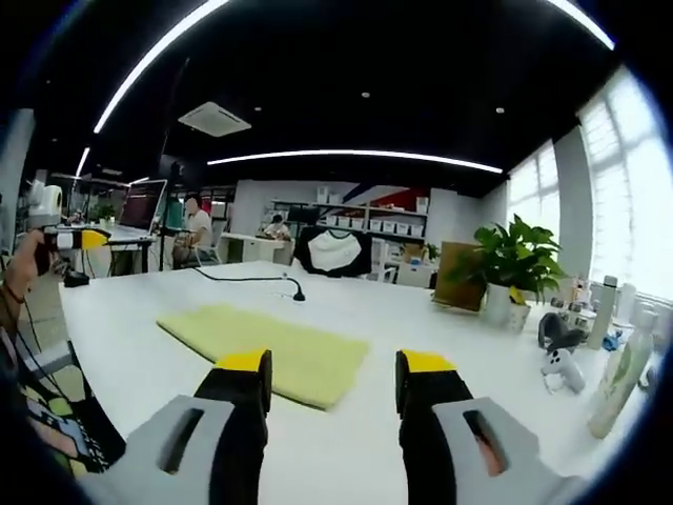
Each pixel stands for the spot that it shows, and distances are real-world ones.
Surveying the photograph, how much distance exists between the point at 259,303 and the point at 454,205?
211.47 inches

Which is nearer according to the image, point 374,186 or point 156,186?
point 156,186

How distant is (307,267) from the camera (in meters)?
1.264

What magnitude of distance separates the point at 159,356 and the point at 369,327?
447mm

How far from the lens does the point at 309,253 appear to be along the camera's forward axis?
132.5 centimetres

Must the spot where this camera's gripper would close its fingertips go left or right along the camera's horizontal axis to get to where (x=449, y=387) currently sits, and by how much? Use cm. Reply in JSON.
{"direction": "right", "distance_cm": 3.3}

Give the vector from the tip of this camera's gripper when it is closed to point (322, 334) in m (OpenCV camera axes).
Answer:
(-0.036, 0.112, 0.303)

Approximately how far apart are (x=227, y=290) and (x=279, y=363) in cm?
41.3

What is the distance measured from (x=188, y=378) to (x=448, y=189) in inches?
227.20

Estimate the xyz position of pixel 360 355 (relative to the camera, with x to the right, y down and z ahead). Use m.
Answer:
(0.046, 0.184, 0.364)

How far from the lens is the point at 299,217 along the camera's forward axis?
416.6 cm

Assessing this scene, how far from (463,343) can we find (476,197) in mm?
5542

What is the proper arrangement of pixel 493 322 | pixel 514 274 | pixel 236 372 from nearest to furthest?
pixel 236 372
pixel 514 274
pixel 493 322

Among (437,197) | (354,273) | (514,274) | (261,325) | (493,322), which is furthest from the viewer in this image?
(437,197)

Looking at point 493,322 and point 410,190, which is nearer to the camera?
point 493,322

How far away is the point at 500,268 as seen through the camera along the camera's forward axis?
1.869ft

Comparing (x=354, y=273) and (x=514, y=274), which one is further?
(x=354, y=273)

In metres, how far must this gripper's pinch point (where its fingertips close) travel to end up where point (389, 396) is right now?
0.198

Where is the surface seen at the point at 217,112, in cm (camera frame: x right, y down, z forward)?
(-164.0, -196.1, 233.6)

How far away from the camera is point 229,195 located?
20.034 ft

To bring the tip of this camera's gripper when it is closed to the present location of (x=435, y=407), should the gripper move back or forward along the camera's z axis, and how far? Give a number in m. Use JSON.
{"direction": "back", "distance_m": 0.072}

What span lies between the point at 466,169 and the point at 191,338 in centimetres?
530.1

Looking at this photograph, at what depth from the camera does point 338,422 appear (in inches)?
7.69

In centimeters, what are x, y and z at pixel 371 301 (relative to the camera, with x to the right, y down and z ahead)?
(13.2, 17.4, 76.2)

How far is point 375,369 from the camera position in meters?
0.320

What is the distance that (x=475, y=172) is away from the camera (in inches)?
156.20

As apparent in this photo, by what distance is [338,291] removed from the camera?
84.8 cm
